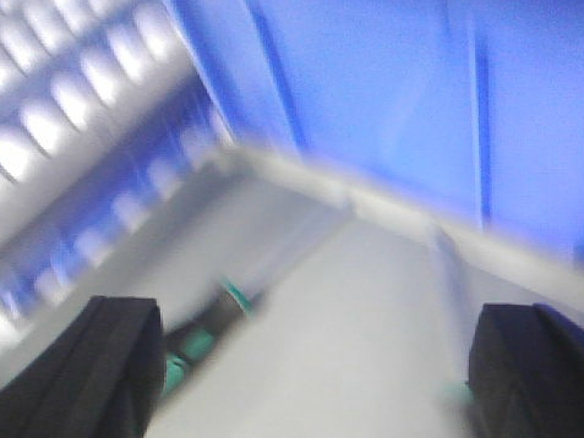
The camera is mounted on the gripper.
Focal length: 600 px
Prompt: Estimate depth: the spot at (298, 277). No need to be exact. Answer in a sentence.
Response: The estimated depth of the spot at (298, 277) from the camera is 15 inches.

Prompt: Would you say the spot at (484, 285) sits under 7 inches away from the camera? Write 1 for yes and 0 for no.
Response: 0

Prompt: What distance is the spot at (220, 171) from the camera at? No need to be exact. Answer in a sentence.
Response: Looking through the camera, the spot at (220, 171) is about 19 inches away.

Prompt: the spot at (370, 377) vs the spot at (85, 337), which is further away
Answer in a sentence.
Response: Of the spot at (370, 377) and the spot at (85, 337), the more remote from the camera is the spot at (370, 377).

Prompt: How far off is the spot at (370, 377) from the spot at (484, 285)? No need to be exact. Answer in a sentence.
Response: Taking depth into account, the spot at (484, 285) and the spot at (370, 377) are 3 inches apart.

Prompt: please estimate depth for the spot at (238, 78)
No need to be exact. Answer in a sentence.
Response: The spot at (238, 78) lies at roughly 16 inches from the camera.

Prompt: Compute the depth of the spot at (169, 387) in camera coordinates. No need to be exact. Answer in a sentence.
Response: The distance between the lens and the spot at (169, 387) is 14 inches.

